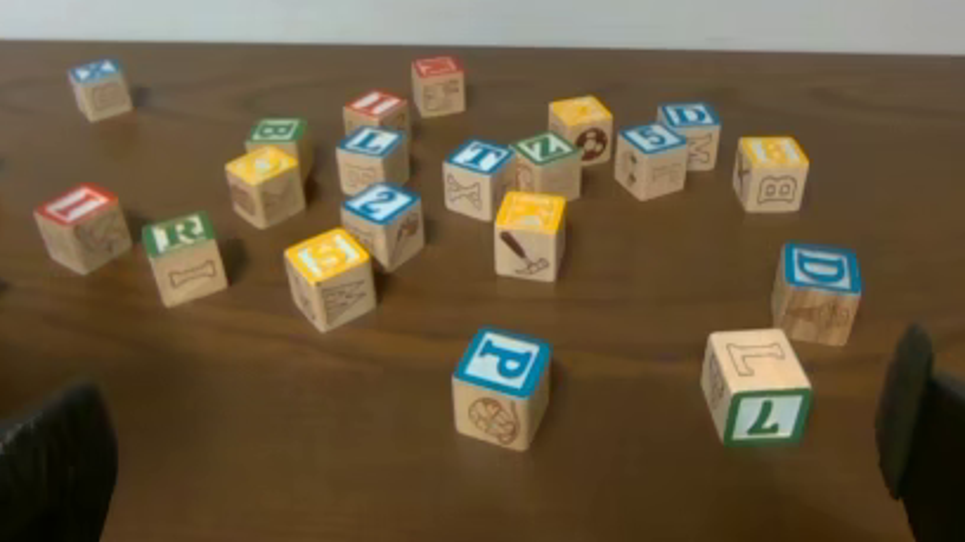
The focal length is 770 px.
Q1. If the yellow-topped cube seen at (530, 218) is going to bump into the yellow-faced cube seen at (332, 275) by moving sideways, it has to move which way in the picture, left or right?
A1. Left.

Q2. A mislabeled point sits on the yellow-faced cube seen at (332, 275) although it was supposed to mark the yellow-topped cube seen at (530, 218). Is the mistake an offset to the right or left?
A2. Left.

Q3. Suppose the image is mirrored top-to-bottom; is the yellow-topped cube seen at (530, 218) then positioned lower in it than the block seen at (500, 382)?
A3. Yes.

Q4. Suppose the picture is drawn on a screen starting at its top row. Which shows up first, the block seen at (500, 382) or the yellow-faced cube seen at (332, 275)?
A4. The yellow-faced cube.

